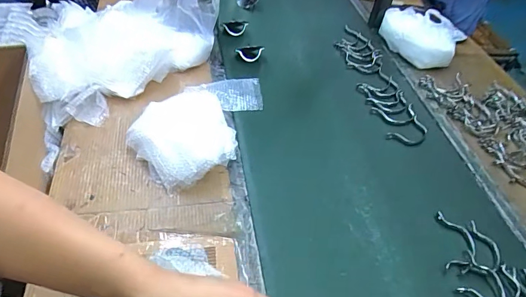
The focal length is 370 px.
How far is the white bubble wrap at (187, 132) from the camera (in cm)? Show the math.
Endpoints: (136, 157), (222, 108)
True size ~ 19.9 cm
Size in pixels = sqrt((222 - 136)**2 + (157 - 108)**2) = 99 px
Distance from the camera = focal length * true size / size in pixels = 370 * 19.9 / 99 = 74.4 cm
